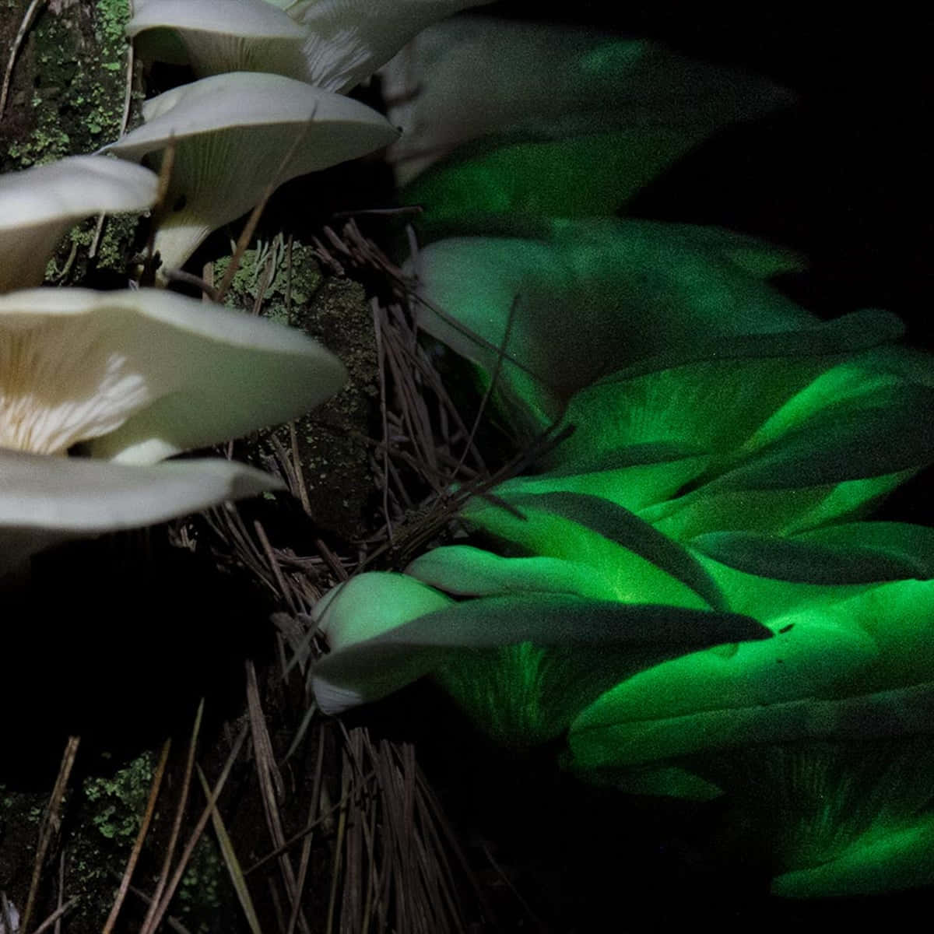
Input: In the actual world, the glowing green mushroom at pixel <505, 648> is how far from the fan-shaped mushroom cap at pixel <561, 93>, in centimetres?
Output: 24.9 cm.
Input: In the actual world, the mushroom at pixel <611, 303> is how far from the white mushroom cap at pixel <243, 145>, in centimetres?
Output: 15.4 cm.
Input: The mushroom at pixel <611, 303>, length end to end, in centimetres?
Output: 17.8 cm.
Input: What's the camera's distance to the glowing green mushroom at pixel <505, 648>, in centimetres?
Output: 42.0 cm.
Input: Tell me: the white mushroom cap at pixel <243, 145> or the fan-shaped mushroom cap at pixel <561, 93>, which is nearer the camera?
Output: The white mushroom cap.
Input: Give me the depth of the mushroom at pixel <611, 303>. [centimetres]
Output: 53.1 cm.
